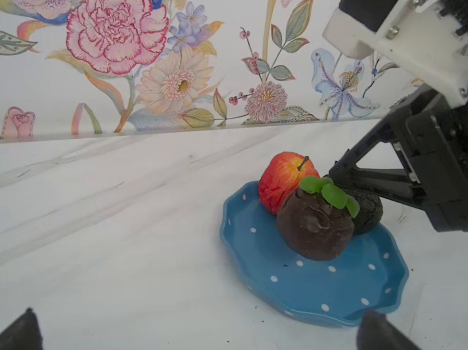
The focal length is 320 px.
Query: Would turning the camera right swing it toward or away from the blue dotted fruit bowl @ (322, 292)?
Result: toward
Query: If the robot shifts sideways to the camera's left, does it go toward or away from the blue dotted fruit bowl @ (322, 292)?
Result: away from
